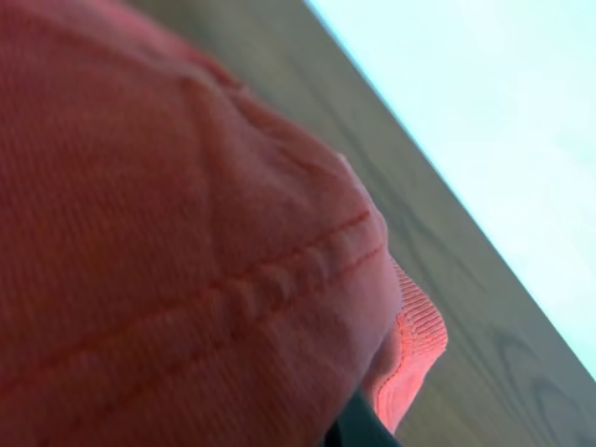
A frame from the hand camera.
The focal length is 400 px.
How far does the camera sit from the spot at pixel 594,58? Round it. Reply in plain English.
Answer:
From the viewpoint of this photo, the spot at pixel 594,58 is 13 inches away.
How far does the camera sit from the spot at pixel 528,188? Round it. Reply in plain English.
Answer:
From the viewpoint of this photo, the spot at pixel 528,188 is 17 inches away.
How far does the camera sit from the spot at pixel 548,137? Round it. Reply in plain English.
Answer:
From the viewpoint of this photo, the spot at pixel 548,137 is 15 inches away.
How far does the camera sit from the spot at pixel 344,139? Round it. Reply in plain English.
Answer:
From the viewpoint of this photo, the spot at pixel 344,139 is 16 inches away.
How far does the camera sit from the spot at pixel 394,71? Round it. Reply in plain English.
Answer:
From the viewpoint of this photo, the spot at pixel 394,71 is 17 inches away.
